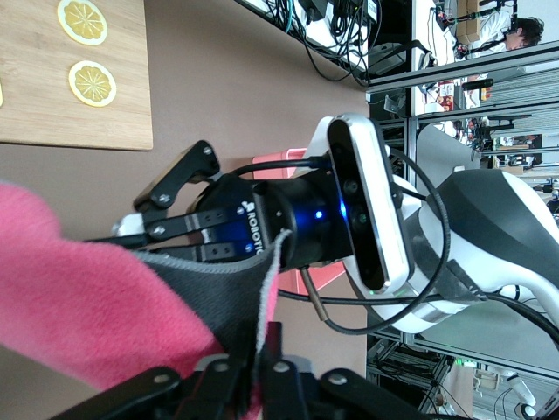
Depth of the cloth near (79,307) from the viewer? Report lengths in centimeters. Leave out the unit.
14.4
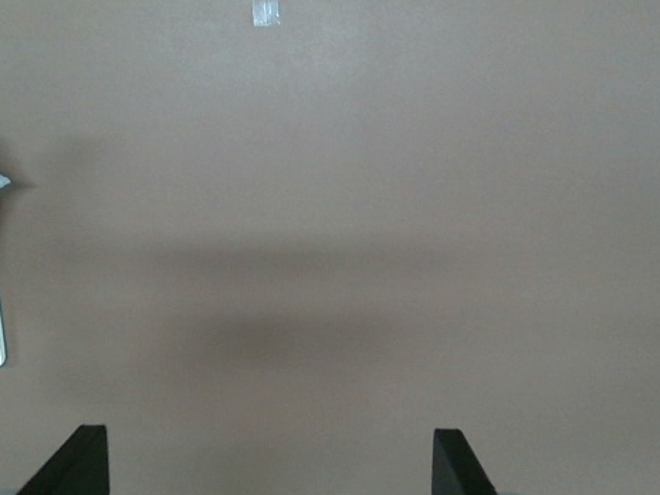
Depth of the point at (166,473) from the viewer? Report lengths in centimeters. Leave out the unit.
59.5
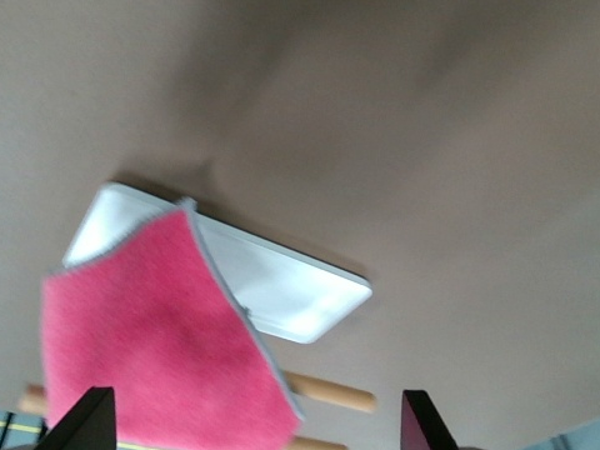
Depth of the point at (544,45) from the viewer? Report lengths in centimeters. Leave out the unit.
27.8
